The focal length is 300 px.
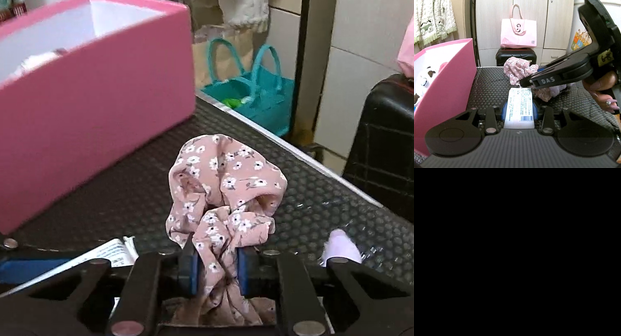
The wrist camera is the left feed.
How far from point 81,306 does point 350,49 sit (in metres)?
0.917

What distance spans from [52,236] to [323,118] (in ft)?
3.130

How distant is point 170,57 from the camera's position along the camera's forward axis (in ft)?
0.802

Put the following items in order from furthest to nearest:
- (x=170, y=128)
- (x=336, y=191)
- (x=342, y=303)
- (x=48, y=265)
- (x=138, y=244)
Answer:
(x=170, y=128), (x=336, y=191), (x=138, y=244), (x=48, y=265), (x=342, y=303)

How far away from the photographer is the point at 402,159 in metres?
0.596

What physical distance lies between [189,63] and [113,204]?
0.137 m

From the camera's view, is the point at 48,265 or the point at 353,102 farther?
the point at 353,102

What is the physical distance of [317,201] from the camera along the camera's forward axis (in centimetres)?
21.9

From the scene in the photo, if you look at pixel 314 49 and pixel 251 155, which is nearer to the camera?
pixel 251 155

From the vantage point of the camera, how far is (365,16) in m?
0.681

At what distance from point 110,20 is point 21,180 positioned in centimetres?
22.8

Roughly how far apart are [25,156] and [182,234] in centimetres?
13.2

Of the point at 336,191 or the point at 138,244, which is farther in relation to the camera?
the point at 336,191

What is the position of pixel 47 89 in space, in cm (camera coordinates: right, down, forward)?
(-10.5, -5.2, 17.9)

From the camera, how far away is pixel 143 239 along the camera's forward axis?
204mm

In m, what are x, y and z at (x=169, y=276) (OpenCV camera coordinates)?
(-0.012, 0.035, 0.096)

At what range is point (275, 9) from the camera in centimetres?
100.6

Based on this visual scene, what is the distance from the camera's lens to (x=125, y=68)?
0.713ft

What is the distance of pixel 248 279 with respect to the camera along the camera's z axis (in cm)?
9.6

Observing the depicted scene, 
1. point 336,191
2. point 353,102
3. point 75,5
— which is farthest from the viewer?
point 353,102

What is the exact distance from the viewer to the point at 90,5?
34.5 cm

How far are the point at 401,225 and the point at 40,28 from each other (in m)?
0.429

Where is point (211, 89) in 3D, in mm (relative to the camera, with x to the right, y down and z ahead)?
(14, -253, 976)
